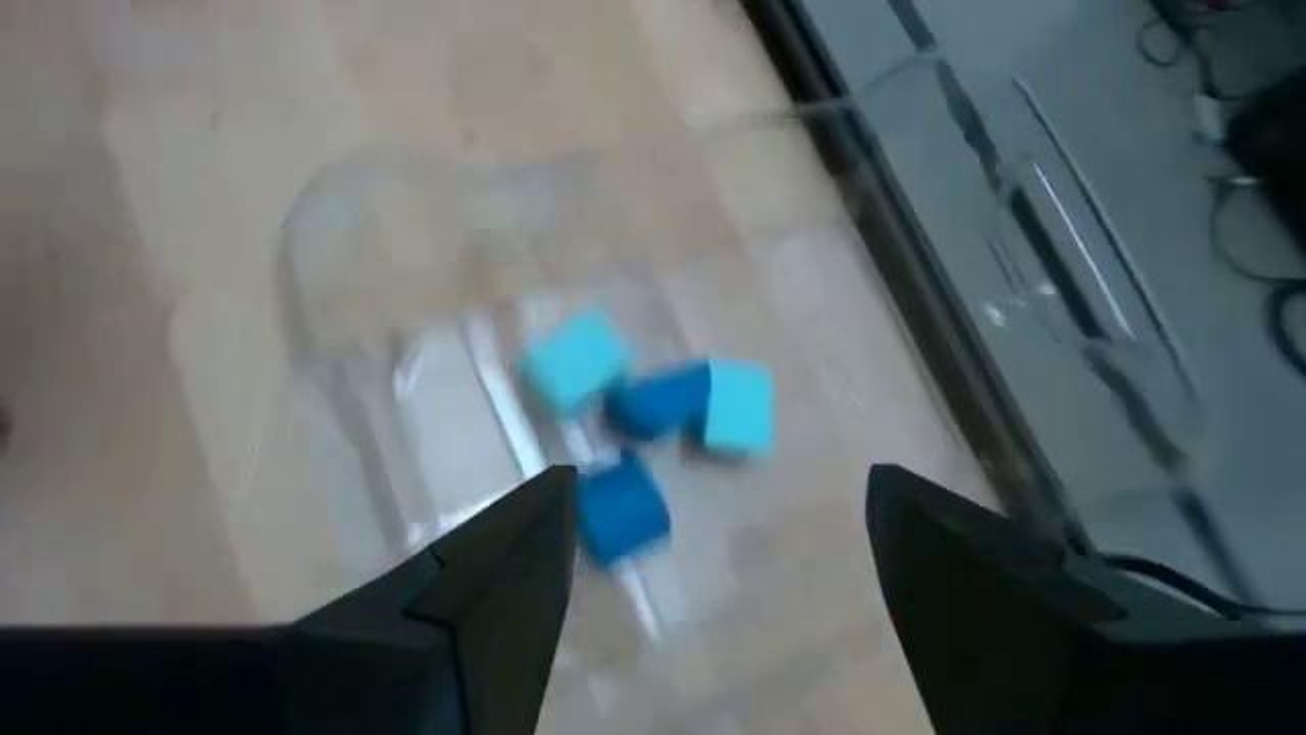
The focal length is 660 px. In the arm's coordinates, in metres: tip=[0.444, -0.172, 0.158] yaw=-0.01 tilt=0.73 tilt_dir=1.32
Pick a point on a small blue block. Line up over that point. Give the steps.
Small blue block: at (619, 497)
Spot straight below the gripper: (604, 557)
Gap right in the picture ~ 0.004 m
Gap up in the picture ~ 0.021 m
Picture right, in the arm's axes = (cos(yaw), sin(yaw)) = (cos(-0.01), sin(-0.01)) = (1.000, -0.010)
Picture up, in the arm's axes = (-sin(yaw), cos(yaw)) = (0.010, 1.000)
Move = gap right * picture right + gap up * picture up = 0.004 * (1.000, -0.010) + 0.021 * (0.010, 1.000) = (0.004, 0.021) m
Target = tip + move = (0.444, -0.172) + (0.004, 0.021) = (0.448, -0.151) m
Distance to move = sqrt(0.004**2 + 0.021**2) = 0.021 m
Lined up before the move (within 0.02 m)? 0.021 >= 0.02, so no
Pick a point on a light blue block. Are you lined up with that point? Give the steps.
Light blue block: at (741, 401)
Spot straight below the gripper: (604, 557)
Gap right in the picture ~ 0.053 m
Gap up in the picture ~ 0.062 m
Picture right, in the arm's axes = (cos(yaw), sin(yaw)) = (cos(-0.01), sin(-0.01)) = (1.000, -0.010)
Picture up, in the arm's axes = (-sin(yaw), cos(yaw)) = (0.010, 1.000)
Move = gap right * picture right + gap up * picture up = 0.053 * (1.000, -0.010) + 0.062 * (0.010, 1.000) = (0.054, 0.061) m
Target = tip + move = (0.444, -0.172) + (0.054, 0.061) = (0.498, -0.111) m
Distance to move = sqrt(0.054**2 + 0.061**2) = 0.081 m
Lined up (within 0.02 m)? 0.081 >= 0.02, so no
